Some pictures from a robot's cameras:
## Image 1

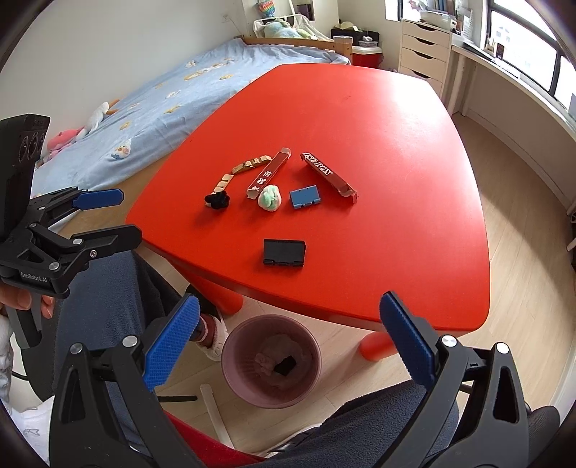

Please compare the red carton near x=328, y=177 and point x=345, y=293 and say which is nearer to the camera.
Of the red carton near x=328, y=177 and point x=345, y=293, the camera is closer to point x=345, y=293.

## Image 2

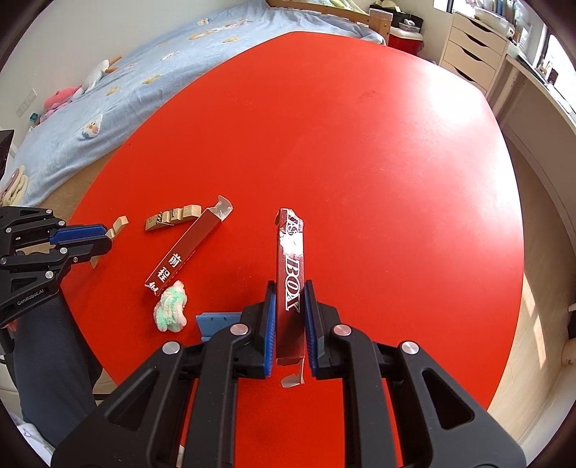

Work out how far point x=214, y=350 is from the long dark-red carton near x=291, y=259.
Between point x=214, y=350 and the long dark-red carton near x=291, y=259, the distance is 6.5 centimeters.

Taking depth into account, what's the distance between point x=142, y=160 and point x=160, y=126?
The actual distance between point x=142, y=160 and point x=160, y=126 is close to 6.4 centimeters.

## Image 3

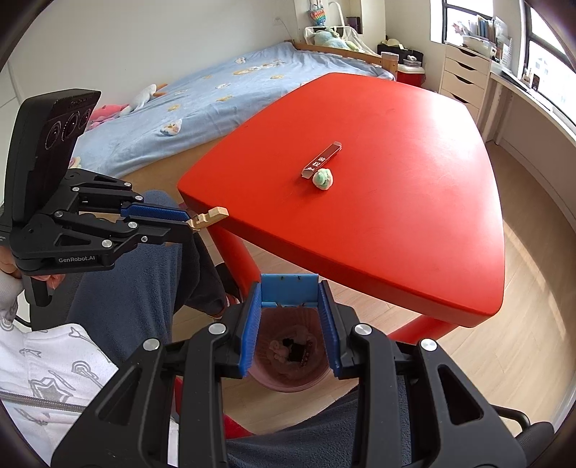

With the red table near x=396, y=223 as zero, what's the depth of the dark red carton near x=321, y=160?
From the camera, the dark red carton near x=321, y=160 is more distant than the red table near x=396, y=223 by 6.2 centimeters.

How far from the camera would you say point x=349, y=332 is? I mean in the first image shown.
From the lens, point x=349, y=332 is about 59.1 centimeters away.

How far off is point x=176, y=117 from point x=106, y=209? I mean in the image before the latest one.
The direct distance between point x=106, y=209 and point x=176, y=117 works out to 15.4 centimeters.

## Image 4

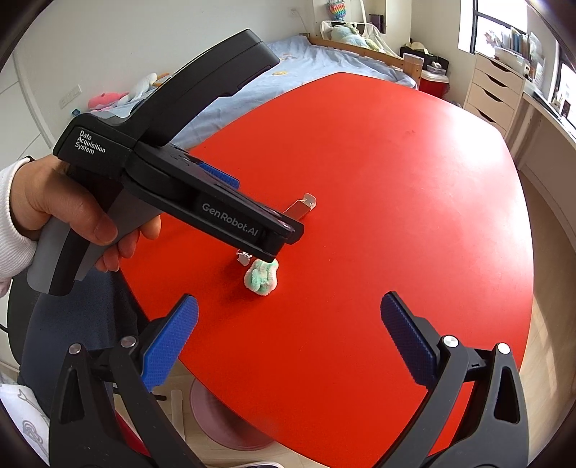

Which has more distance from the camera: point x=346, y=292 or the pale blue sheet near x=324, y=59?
In this photo, of the pale blue sheet near x=324, y=59 and point x=346, y=292, the more distant one is the pale blue sheet near x=324, y=59.

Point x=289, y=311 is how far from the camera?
From where the picture was taken, point x=289, y=311 is about 16.8 centimeters away.

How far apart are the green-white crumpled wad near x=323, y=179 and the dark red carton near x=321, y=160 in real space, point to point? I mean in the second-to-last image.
The real-world distance between the green-white crumpled wad near x=323, y=179 and the dark red carton near x=321, y=160 is approximately 4.7 centimeters.

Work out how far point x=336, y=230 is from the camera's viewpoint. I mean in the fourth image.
From the look of it, point x=336, y=230 is 20.7 centimeters from the camera.

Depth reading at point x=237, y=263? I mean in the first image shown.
The estimated depth of point x=237, y=263 from the camera is 22.4 centimeters.

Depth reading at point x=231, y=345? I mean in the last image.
The camera sees point x=231, y=345 at a depth of 15.4 centimeters.

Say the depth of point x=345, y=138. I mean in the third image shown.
Along the camera's viewing axis, point x=345, y=138 is 35.9 centimeters out.

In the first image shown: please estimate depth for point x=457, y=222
From where the picture was taken, point x=457, y=222 is about 21.4 centimeters away.

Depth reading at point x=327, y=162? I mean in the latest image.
Point x=327, y=162 appears at a camera distance of 26.7 centimeters.

